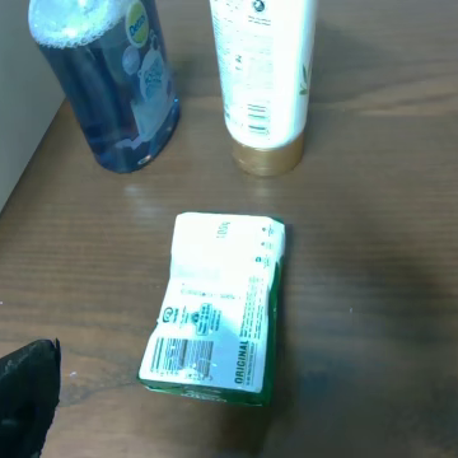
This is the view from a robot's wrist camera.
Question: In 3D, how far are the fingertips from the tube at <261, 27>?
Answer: 15.1cm

